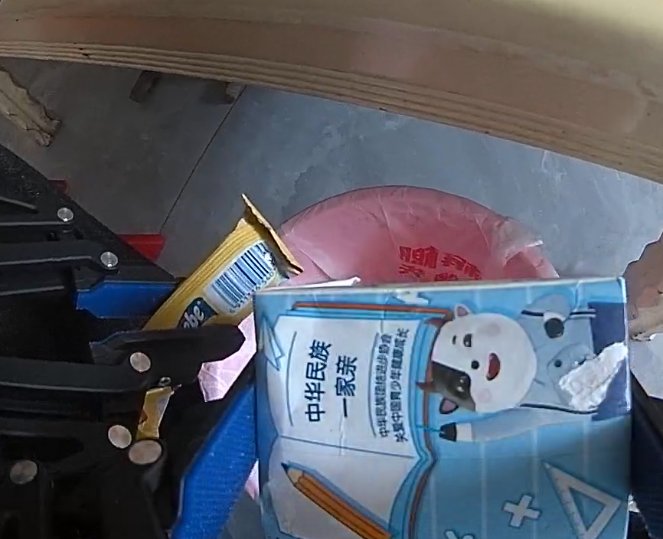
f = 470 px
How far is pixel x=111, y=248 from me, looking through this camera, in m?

About 0.168 metres.

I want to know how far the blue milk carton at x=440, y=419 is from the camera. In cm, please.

About 8.8 centimetres.

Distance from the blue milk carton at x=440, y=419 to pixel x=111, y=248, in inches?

About 5.4 inches.

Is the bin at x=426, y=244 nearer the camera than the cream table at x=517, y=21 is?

Nope.

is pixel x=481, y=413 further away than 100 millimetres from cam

Nope.

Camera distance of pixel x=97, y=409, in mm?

About 124 millimetres.

